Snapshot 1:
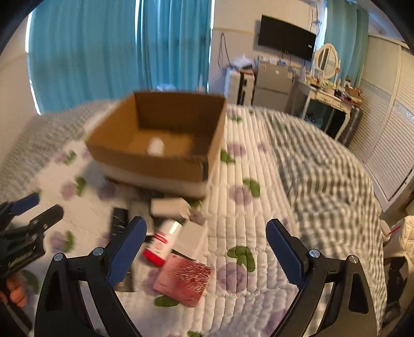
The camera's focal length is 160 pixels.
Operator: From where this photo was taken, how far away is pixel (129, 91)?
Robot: About 160.8 centimetres
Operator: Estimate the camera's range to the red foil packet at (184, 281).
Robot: About 18.7 centimetres
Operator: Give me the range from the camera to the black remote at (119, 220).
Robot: About 23.9 centimetres
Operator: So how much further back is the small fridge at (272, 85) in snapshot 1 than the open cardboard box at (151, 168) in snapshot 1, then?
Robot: About 120.0 centimetres
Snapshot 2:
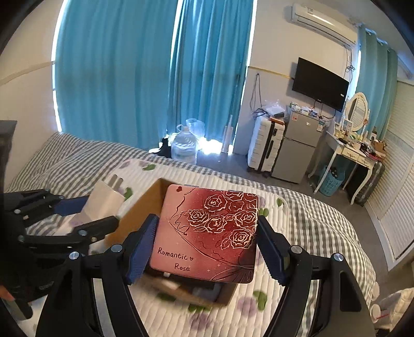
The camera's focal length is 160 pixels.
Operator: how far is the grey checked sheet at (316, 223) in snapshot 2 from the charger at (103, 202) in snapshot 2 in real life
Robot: About 47.9 centimetres
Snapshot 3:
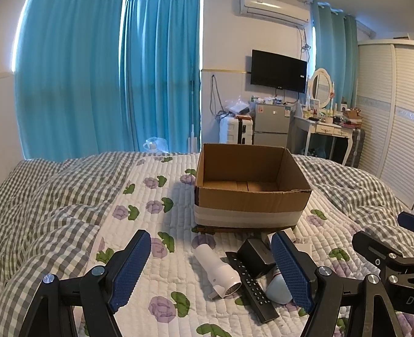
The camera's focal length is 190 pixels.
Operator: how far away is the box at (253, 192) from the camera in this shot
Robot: About 30.7 centimetres
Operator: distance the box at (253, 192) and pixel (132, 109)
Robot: About 217.5 centimetres
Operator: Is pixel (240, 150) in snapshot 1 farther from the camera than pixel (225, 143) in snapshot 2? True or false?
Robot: False
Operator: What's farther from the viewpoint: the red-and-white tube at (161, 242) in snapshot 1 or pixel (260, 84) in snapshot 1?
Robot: Pixel (260, 84) in snapshot 1
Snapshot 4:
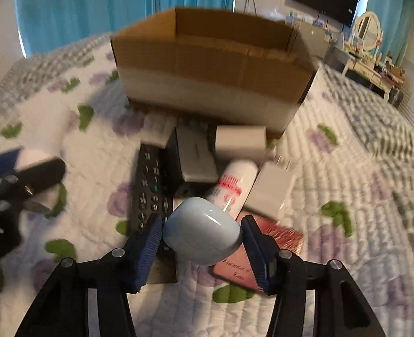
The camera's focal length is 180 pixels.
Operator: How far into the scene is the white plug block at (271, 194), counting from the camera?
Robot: About 17.2 centimetres
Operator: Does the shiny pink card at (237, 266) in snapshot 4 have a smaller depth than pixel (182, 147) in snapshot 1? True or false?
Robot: True
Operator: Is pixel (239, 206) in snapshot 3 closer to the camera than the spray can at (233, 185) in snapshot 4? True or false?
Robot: False
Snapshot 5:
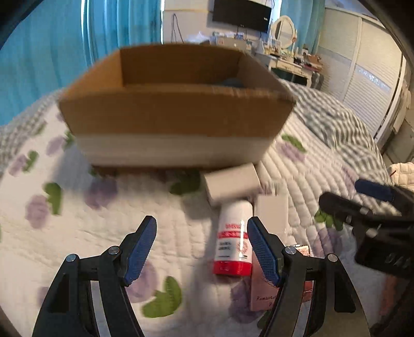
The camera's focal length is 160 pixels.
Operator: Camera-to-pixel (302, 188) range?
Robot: About 17.2 centimetres
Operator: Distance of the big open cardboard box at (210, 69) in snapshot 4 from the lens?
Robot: About 15.4 centimetres
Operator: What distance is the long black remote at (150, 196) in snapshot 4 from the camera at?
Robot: About 16.8 centimetres
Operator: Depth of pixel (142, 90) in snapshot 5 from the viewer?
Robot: About 9.2 centimetres
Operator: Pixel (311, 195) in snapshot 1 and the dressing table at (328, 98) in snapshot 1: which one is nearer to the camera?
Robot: Pixel (311, 195) in snapshot 1
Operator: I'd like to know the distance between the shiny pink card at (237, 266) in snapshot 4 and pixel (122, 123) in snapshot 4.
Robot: About 21.9 centimetres
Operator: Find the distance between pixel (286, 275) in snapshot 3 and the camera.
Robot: About 8.7 centimetres
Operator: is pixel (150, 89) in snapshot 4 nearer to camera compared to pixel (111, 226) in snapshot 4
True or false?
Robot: False
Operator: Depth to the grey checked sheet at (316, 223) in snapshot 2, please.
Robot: About 35.7 centimetres
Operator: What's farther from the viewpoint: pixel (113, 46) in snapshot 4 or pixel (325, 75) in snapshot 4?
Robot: Pixel (325, 75) in snapshot 4
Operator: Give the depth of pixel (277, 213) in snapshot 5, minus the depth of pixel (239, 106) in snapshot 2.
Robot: -170.2 centimetres
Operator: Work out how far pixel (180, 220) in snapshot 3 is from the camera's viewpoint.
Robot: About 38.8 centimetres
